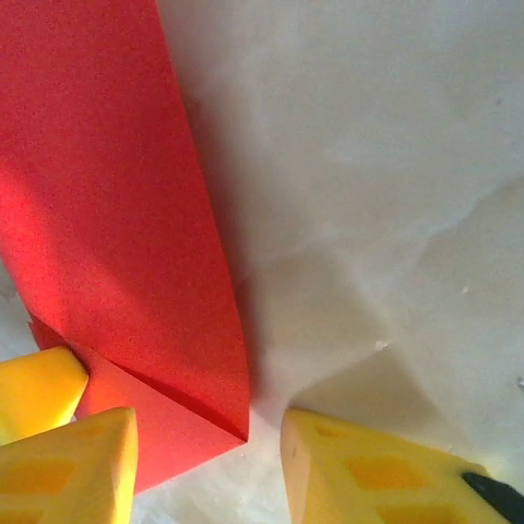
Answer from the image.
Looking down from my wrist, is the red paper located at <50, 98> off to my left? yes
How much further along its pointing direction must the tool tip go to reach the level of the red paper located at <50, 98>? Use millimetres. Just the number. 21
